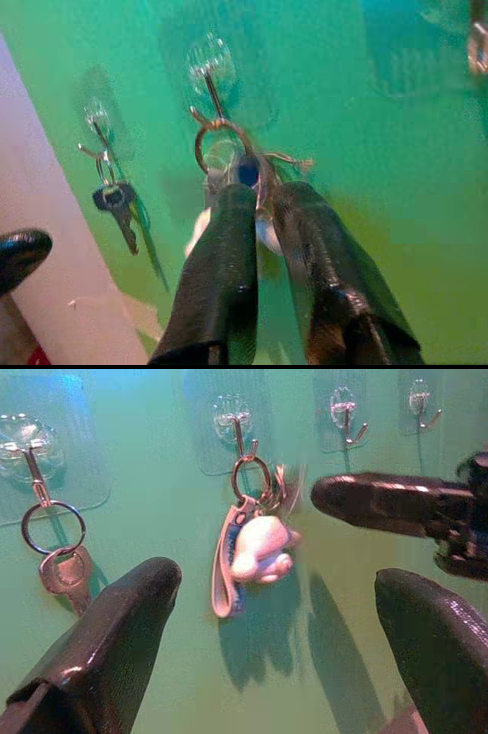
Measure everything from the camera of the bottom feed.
Q1. Tell me whether pixel (x=117, y=693) is closer to the camera than the single key at (x=66, y=575).
A1. Yes

Q2. 4.9 inches: is pixel (x=173, y=435) farther than that from the camera?
A2. Yes

Q3. Compute the depth of the blue-and-white strap at (x=227, y=571) in camera coordinates. I need it in inches. Leave out the unit.
A3. 6.8

Q4. please estimate depth for pixel (x=23, y=544)
I need it in inches. Leave out the unit.
A4. 5.2

Q5. Of the two, pixel (x=235, y=637) and pixel (x=9, y=669), which one is farther back?
A5. pixel (x=235, y=637)

Q6. From where this photo was taken, how far away is pixel (x=5, y=577) (inches)? Leave out the unit.
A6. 5.1

Q7. Say the depth of pixel (x=179, y=550). I need it in inches. Leave out the unit.
A7. 6.6

Q8. Give me the direct distance from pixel (x=235, y=637) to the blue-and-white strap at (x=227, y=571). I need it in inches. Leave out the unit.
A8. 1.9

